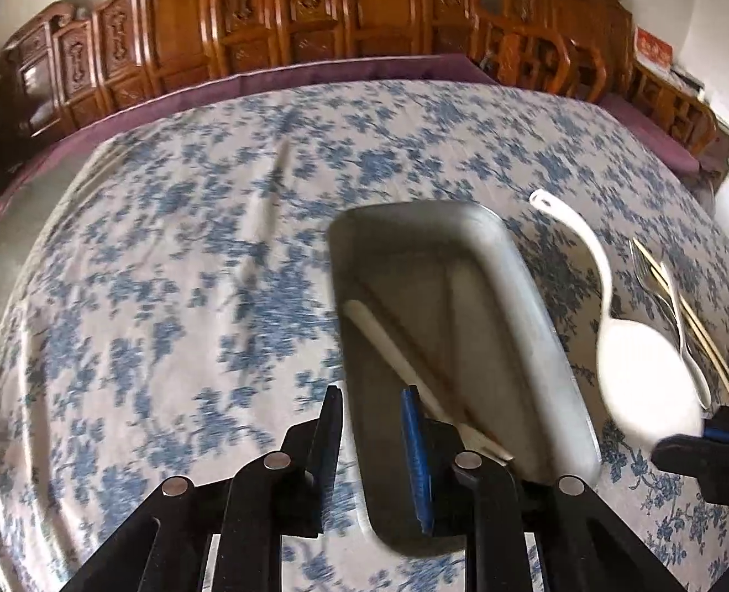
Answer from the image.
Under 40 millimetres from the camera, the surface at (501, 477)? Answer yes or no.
no
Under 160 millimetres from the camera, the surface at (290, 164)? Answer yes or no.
no
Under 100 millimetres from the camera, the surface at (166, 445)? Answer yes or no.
no
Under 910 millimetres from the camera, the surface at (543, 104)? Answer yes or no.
yes
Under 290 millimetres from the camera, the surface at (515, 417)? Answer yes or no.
yes
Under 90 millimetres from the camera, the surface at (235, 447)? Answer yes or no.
no
